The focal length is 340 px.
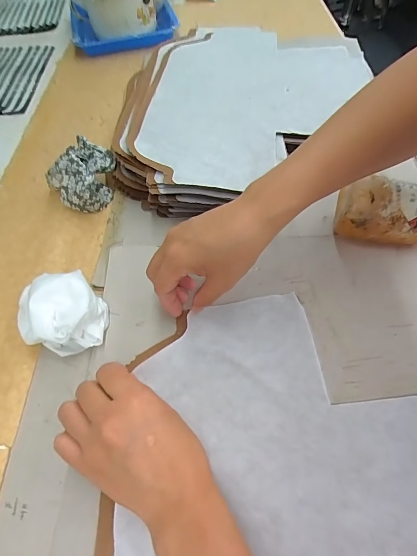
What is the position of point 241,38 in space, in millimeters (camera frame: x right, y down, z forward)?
(55, -407, 572)

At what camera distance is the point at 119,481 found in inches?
8.84

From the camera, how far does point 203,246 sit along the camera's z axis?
27.3 centimetres

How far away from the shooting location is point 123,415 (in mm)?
229

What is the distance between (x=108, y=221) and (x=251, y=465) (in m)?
0.315

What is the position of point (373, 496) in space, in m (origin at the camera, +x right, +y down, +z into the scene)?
(0.120, 0.158, 0.244)

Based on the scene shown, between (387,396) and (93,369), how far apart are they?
10.31 inches

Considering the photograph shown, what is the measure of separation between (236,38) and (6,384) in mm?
621

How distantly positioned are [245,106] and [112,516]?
0.464 meters

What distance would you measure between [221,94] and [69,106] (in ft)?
0.920

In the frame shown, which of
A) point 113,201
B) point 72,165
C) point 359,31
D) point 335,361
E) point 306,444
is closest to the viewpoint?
point 306,444

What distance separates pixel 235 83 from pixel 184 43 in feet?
0.627

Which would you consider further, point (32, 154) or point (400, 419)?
point (32, 154)

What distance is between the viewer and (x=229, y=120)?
1.387 ft

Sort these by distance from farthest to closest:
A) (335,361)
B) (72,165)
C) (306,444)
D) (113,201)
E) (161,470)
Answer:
1. (113,201)
2. (72,165)
3. (335,361)
4. (306,444)
5. (161,470)

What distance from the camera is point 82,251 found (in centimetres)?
40.3

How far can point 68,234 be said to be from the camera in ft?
1.362

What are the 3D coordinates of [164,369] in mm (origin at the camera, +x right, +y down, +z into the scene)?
(-41, 84, 310)

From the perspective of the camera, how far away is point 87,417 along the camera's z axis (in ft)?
0.793

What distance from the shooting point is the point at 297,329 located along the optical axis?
0.321 meters

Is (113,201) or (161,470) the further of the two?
(113,201)

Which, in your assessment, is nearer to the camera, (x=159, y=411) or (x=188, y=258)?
(x=159, y=411)

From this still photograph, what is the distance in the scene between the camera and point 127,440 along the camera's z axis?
0.738 ft
